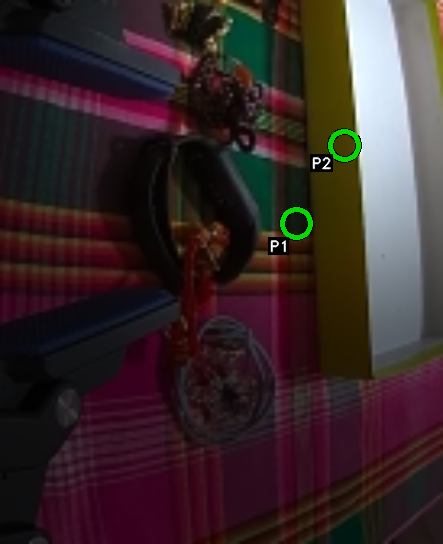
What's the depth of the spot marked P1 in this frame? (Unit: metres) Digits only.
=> 0.264
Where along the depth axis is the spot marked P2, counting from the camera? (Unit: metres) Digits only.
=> 0.250
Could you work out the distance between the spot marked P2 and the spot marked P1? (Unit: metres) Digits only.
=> 0.048
